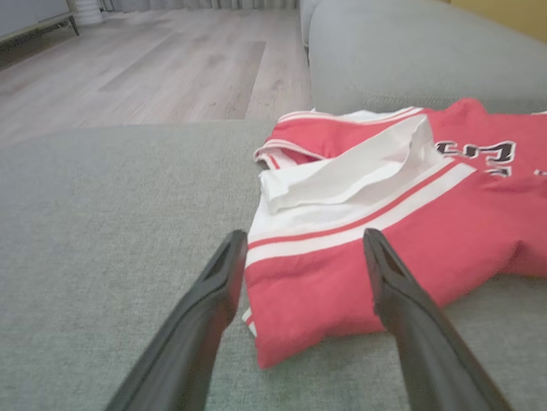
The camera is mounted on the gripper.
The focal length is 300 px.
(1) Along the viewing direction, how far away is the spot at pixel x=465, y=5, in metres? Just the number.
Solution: 1.1
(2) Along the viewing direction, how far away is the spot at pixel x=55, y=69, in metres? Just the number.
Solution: 1.7
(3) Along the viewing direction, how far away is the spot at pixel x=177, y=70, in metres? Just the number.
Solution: 1.6
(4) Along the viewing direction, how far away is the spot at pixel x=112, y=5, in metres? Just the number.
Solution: 3.1
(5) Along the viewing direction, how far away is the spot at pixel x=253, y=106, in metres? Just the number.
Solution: 1.2
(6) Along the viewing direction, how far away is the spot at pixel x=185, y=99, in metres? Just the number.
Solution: 1.3
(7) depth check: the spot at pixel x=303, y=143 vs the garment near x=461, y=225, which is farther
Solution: spot at pixel x=303, y=143
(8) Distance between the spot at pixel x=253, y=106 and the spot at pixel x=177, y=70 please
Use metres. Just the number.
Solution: 0.7
